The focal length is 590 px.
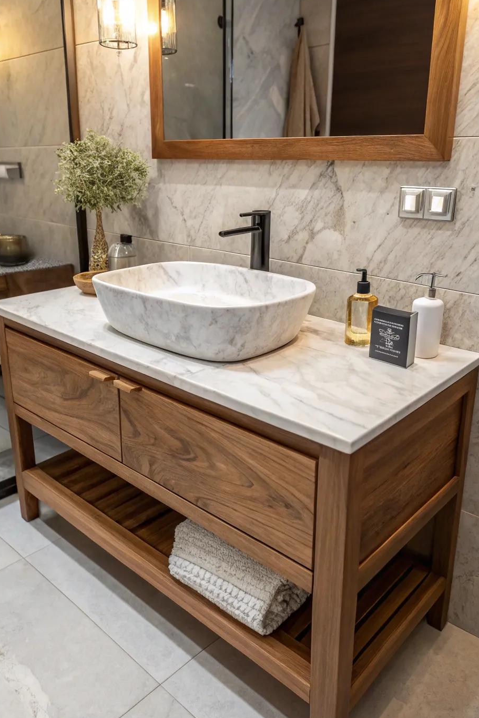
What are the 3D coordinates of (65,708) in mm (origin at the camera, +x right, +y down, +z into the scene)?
(-422, 848, 1446)

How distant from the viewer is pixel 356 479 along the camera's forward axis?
3.46 ft

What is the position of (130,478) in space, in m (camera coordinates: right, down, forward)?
(-0.28, 0.31, 1.52)

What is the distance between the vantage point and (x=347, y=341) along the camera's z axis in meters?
1.47

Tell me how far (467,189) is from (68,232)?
5.24 feet

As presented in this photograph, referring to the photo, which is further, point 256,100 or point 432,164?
point 256,100

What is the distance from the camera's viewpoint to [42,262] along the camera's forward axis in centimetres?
235

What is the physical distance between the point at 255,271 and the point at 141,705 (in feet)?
3.79

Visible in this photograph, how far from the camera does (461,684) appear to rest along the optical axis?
152 centimetres

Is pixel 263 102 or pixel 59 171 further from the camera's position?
pixel 59 171

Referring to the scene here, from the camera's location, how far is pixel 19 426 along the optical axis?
2.00 m

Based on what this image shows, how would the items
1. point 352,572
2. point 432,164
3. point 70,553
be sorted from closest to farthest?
1. point 352,572
2. point 432,164
3. point 70,553

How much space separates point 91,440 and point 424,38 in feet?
4.23

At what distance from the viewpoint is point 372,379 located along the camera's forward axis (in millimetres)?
1254

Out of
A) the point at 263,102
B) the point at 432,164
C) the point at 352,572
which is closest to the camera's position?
the point at 352,572

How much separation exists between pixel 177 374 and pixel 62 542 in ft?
3.49

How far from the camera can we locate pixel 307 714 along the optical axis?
1.43 meters

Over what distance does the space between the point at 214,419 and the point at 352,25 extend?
99 centimetres

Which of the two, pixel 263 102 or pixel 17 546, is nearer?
pixel 263 102

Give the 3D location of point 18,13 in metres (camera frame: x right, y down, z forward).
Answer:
(-0.79, -1.24, 2.08)

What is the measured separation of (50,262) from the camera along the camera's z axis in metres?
2.37

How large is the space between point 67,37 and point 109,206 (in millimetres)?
771

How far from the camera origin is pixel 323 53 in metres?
1.47
